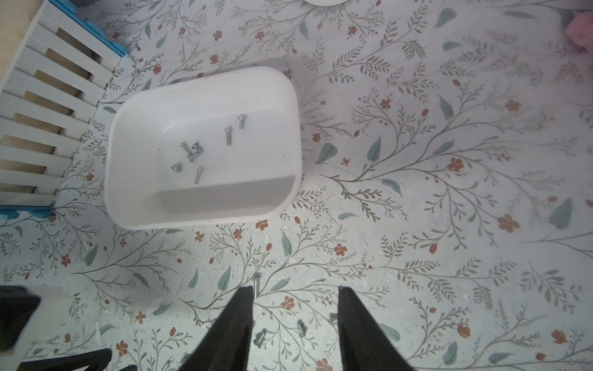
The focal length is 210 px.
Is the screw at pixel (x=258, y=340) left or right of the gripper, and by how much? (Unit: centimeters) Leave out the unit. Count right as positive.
-4.5
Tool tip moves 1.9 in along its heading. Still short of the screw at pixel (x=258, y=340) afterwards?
yes
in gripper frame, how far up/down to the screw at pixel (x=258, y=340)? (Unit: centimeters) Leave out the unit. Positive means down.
18.5
